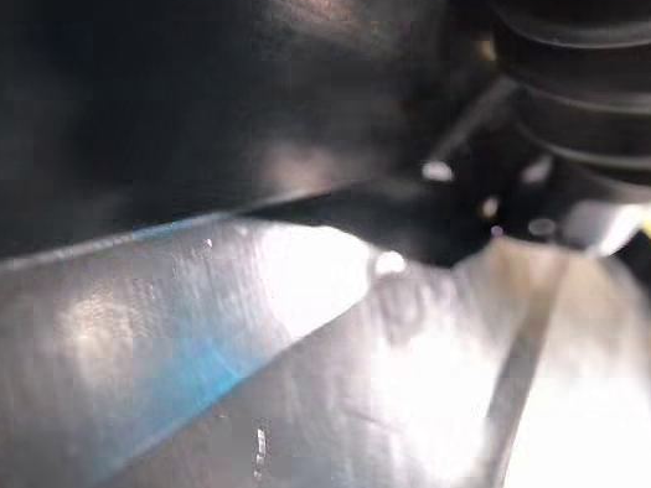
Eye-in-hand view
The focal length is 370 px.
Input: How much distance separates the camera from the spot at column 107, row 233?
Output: 3.4 inches
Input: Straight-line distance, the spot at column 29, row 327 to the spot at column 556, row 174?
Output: 5.2 inches
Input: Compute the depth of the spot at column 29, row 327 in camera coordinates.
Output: 3.1 inches
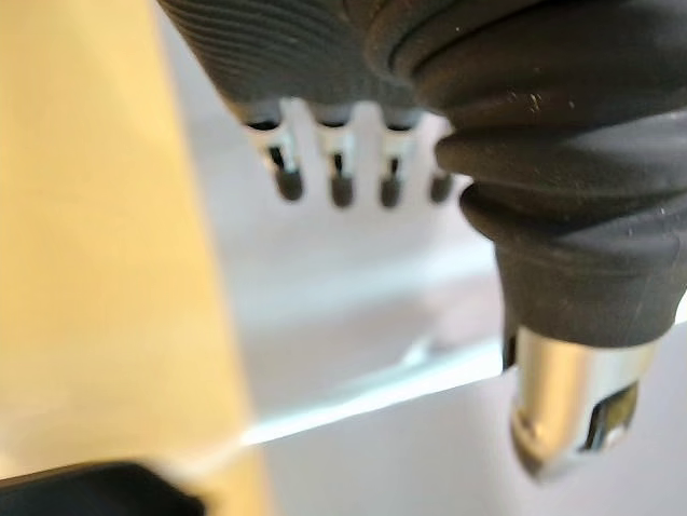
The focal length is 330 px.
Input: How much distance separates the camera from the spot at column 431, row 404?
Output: 24.3 inches
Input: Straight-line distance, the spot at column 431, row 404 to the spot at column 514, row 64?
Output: 25.9 inches
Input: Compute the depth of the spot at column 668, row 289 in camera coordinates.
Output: 2.3 inches
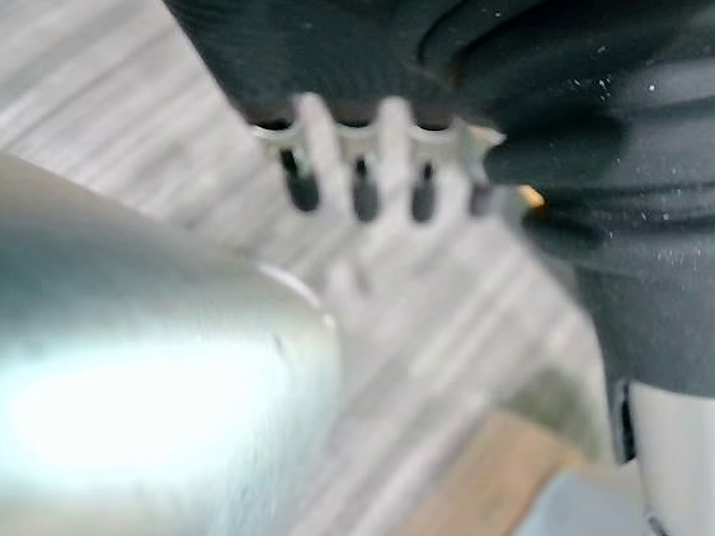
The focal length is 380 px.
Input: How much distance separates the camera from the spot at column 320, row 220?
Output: 23.6 inches
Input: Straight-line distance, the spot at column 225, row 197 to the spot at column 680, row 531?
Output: 23.0 inches
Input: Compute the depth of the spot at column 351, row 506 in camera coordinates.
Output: 22.3 inches
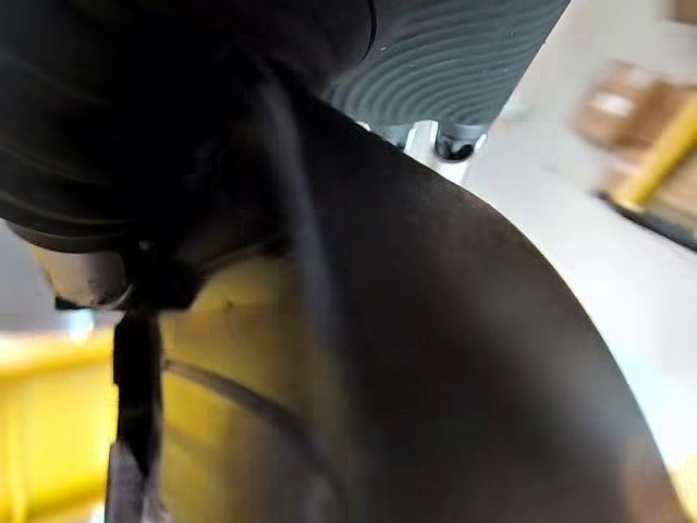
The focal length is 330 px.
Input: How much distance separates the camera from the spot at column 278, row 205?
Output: 2.5 inches
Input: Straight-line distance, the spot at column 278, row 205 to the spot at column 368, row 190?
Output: 0.9 inches
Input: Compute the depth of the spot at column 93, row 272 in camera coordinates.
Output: 2.8 inches
